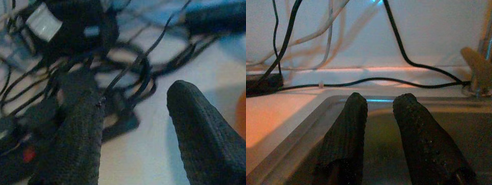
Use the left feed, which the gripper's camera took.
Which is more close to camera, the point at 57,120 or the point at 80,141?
The point at 80,141

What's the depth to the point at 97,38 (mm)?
About 355 millimetres

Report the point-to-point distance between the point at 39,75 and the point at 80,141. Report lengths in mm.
About 337 millimetres

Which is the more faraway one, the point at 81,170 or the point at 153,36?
The point at 153,36

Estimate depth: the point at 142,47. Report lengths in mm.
About 370 millimetres

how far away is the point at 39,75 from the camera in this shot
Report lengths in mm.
About 371 millimetres

